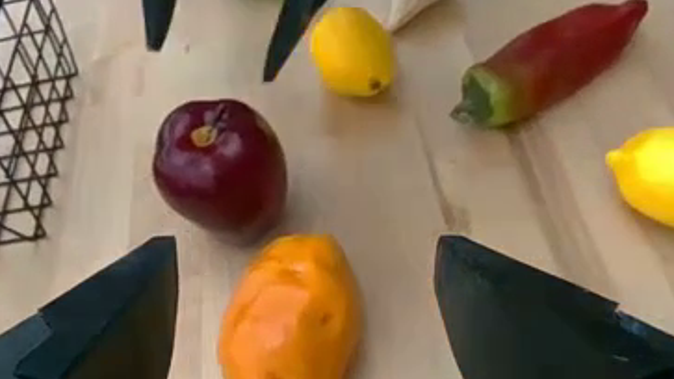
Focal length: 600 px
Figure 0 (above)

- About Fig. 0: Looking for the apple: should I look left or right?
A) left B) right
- A
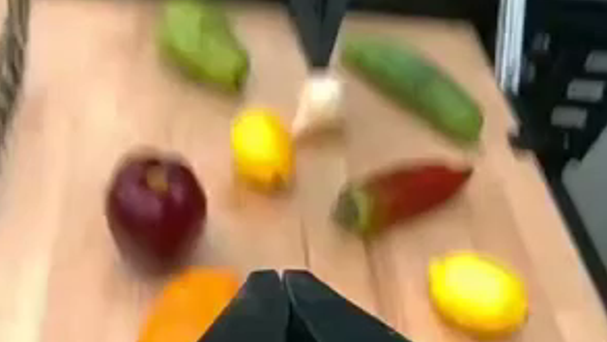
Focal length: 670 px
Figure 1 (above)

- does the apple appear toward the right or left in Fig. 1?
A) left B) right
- A
